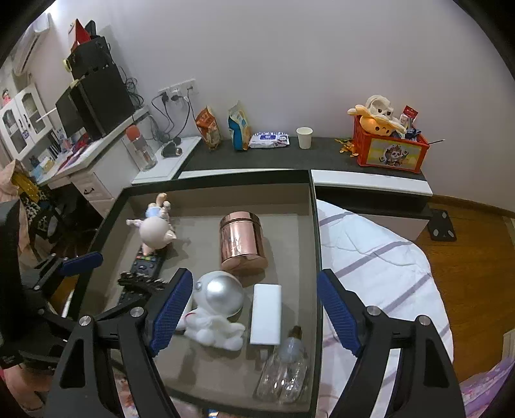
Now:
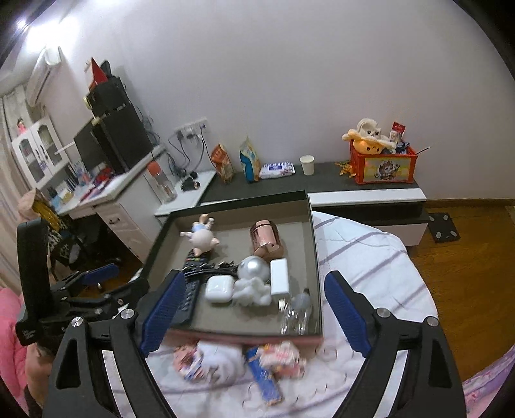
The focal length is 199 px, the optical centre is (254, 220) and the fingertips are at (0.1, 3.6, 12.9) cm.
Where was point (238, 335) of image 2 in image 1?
[192, 397]
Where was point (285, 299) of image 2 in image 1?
[269, 349]
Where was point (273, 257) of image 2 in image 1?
[251, 269]
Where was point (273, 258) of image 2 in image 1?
[254, 276]
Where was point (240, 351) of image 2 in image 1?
[199, 407]
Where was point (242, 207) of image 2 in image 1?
[221, 185]
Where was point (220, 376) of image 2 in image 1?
out of view
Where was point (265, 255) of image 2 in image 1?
[240, 265]
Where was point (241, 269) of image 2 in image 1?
[198, 293]
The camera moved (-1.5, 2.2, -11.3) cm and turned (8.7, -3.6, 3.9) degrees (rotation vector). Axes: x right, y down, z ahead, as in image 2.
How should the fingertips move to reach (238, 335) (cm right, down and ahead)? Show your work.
Same point in image 1: (192, 397)
Lens distortion: too large to triangulate
Estimated depth ≈ 18.6 cm
Right of the camera ≈ -1.7 cm
Down from the camera ≈ 12.2 cm
Offset = (right, down, depth) - fingertips = (-1.7, 12.2, 18.6) - (0.1, 3.6, 12.9) = (-1.8, 8.6, 5.7) cm
Between the fingers? no
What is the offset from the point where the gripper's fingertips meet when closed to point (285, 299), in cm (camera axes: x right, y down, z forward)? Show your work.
Same point in image 1: (269, 349)
Lens distortion: too large to triangulate
Estimated depth ≈ 22.4 cm
Right of the camera ≈ 3.8 cm
Down from the camera ≈ 9.5 cm
Offset = (right, down, depth) - fingertips = (3.8, 9.5, 22.4) - (0.1, 3.6, 12.9) = (3.7, 5.9, 9.5) cm
Between the fingers? no
